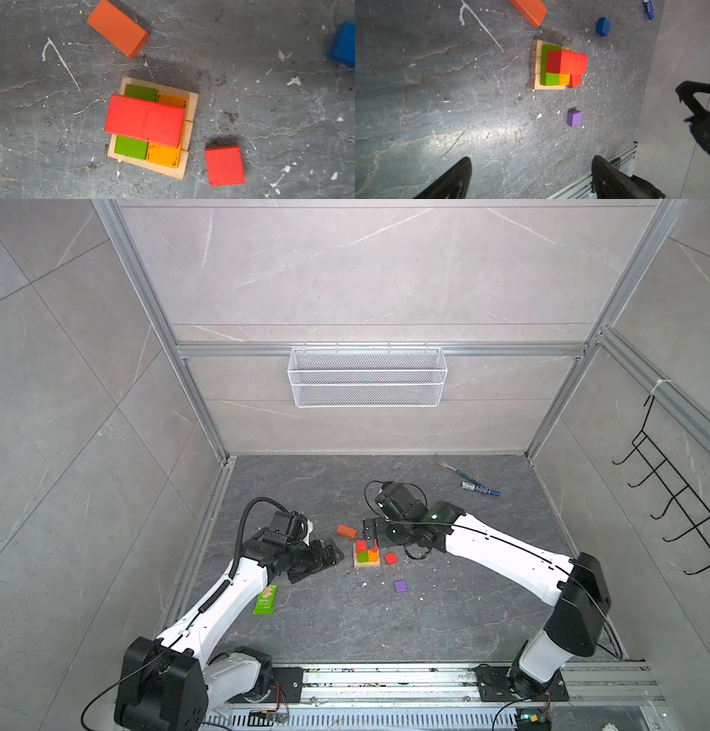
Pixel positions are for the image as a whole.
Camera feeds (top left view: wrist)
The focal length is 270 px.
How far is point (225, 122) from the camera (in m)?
0.25
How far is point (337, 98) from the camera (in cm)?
23.3
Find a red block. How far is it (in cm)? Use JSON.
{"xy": [146, 119], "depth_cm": 20.9}
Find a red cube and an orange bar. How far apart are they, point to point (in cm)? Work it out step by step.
Red cube: pixel (225, 166), depth ≈ 23.4 cm
Orange bar: pixel (118, 28), depth ≈ 26.9 cm
Offset in the image plane ≈ 15.3 cm
Depth offset = 26.9 - 23.4 = 3.5 cm
Total distance = sqrt(offset in the image plane^2 + depth offset^2) = sqrt(15.3^2 + 3.5^2) = 15.7 cm
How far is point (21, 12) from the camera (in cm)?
31.4
